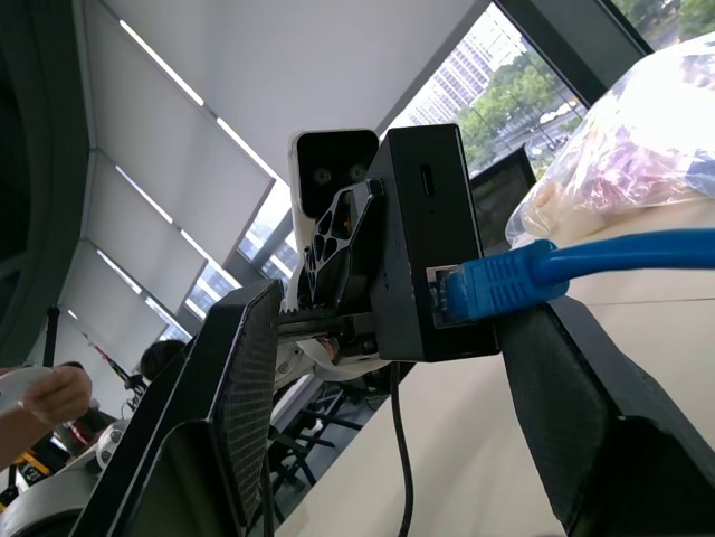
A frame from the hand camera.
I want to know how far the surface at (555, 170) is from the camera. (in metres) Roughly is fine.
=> 0.54 m
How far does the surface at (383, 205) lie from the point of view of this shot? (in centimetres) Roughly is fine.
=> 11 cm
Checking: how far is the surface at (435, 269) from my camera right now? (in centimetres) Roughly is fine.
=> 10 cm
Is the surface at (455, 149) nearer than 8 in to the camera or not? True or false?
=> true
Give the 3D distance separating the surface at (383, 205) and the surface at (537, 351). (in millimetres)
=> 50 mm
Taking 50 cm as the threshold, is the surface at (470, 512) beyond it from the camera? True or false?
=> false
